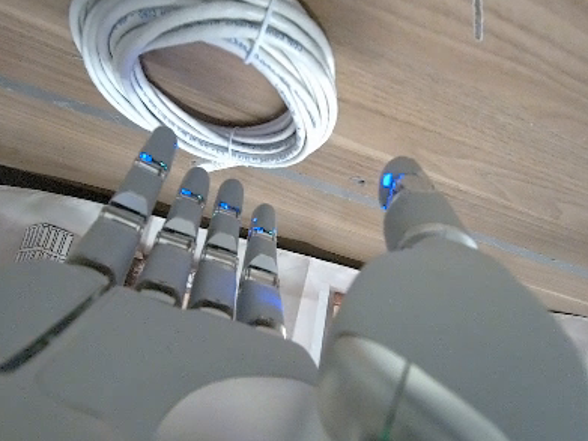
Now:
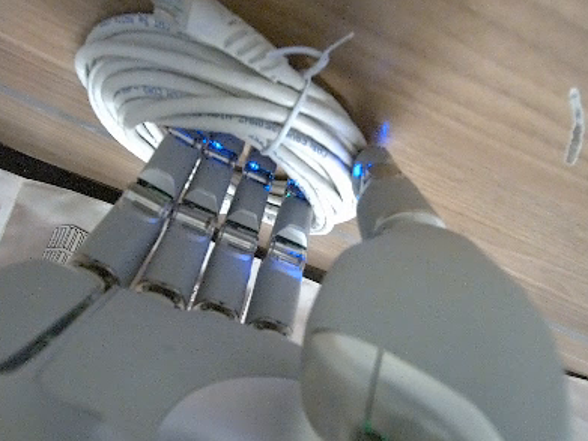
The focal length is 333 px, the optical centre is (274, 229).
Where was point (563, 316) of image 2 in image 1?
[507, 230]
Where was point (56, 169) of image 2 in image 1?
[21, 172]
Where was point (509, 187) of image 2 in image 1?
[439, 78]
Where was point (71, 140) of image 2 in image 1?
[40, 126]
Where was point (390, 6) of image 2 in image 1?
out of view
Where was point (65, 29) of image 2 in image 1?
out of view
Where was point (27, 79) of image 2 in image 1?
[0, 50]
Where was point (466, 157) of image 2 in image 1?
[403, 52]
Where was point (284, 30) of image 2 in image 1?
out of view
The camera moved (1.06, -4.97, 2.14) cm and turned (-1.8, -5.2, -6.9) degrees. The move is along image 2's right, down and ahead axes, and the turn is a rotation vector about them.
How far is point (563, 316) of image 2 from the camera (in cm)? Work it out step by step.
Same point in image 1: (507, 230)
Lens distortion: small, but non-square pixels can throw off triangulation
Estimated depth ≈ 28.9 cm
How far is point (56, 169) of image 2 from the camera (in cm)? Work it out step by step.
Same point in image 1: (21, 172)
Lens distortion: small
Without the rotation = (21, 172) rotated by (1.8, 5.2, 6.9) degrees = (73, 138)
Disparity in y = 138 − 169 = -31 px
Pixels from centre = 138 − 229 = -91 px
Depth = (focal length × move down − pixels from centre × move ahead) ÷ disparity = (333 × (-4.97) − (-91) × 2.14) ÷ (-31) = (-1655.01 − (-194.74)) ÷ (-31) = -1460.27 ÷ (-31) = 47.1 cm
